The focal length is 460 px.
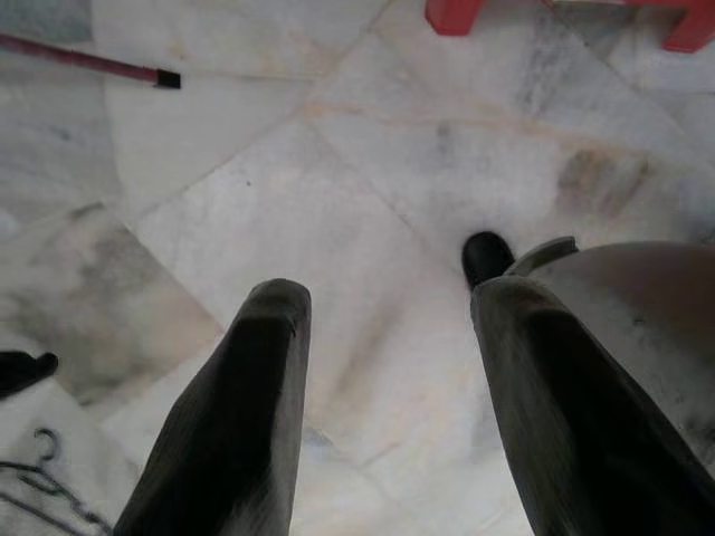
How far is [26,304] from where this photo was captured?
2.447 feet

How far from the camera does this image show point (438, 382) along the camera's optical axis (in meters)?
0.653

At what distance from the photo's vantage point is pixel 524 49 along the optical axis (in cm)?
57.7

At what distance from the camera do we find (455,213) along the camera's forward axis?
24.27 inches

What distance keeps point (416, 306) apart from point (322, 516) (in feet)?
1.227

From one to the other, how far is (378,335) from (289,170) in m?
0.267

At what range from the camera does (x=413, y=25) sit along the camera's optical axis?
0.584 metres

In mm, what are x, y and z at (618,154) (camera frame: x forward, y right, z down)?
(583, 328, -157)

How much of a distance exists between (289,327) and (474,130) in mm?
581

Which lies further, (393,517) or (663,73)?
(393,517)

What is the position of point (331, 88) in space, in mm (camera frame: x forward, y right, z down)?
(609, -46, -252)

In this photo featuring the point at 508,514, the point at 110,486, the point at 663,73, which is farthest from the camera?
the point at 110,486

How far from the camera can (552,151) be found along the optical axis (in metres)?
0.592

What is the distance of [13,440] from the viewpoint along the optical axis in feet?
2.637

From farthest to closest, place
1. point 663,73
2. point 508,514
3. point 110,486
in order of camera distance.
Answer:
point 110,486, point 508,514, point 663,73

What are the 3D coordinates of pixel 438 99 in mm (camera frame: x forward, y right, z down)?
(596, 97, -232)

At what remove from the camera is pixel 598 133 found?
583 millimetres

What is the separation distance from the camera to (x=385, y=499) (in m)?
0.696

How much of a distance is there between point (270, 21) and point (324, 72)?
10.0 cm

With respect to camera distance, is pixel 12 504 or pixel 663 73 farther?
pixel 12 504

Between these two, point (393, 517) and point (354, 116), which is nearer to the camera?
point (354, 116)

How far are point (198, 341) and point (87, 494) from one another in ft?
1.227

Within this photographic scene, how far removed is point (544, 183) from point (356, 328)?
1.067 feet
